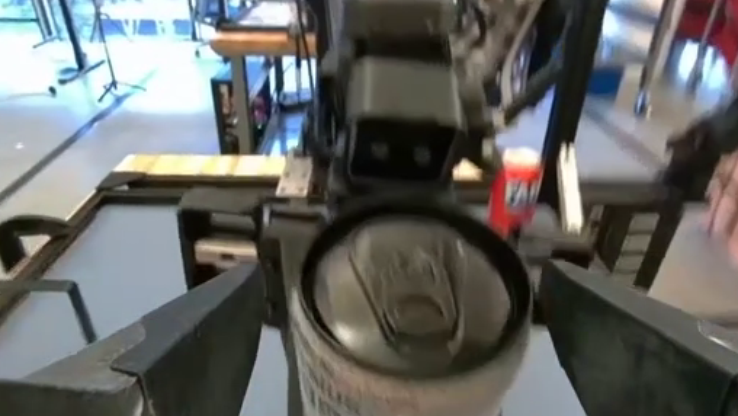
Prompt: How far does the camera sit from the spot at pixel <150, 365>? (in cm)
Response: 6 cm

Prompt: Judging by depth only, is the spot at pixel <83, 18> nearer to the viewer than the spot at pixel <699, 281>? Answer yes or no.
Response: no

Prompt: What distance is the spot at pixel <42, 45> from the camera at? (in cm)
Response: 434 cm

